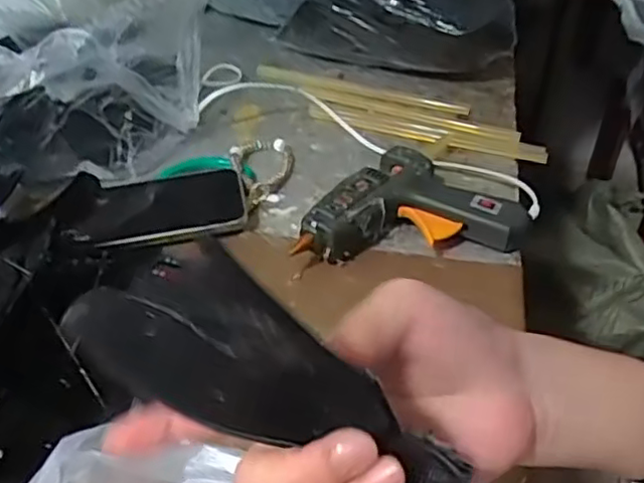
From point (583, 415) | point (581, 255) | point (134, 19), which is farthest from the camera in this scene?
point (581, 255)

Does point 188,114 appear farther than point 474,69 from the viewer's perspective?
No

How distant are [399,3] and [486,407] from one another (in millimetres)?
626

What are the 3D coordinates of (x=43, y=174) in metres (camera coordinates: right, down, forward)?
(-0.266, -0.063, 0.668)

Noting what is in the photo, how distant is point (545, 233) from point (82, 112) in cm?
84.1

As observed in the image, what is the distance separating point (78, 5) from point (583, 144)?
133.3 cm

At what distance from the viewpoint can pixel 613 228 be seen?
120.6 centimetres

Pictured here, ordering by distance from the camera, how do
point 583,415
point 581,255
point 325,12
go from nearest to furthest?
point 583,415 → point 325,12 → point 581,255

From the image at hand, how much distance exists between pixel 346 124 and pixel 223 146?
13.9 cm

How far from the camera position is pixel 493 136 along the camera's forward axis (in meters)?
0.724

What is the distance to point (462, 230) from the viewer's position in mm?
580

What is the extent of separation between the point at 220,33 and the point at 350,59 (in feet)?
0.710

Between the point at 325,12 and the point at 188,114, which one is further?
the point at 325,12

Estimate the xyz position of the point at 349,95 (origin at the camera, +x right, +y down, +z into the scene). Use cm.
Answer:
(3.5, -17.3, 79.4)

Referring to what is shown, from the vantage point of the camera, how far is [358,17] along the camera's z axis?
0.798 m

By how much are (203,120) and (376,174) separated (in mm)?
244

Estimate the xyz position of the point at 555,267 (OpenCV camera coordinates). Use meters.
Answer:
(0.424, 0.046, 1.147)

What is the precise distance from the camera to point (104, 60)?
0.626m

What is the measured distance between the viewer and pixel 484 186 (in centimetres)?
65.8

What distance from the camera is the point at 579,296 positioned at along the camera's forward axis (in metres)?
1.135

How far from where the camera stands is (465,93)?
79.8 cm

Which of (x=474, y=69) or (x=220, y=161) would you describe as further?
(x=474, y=69)

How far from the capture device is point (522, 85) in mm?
1420
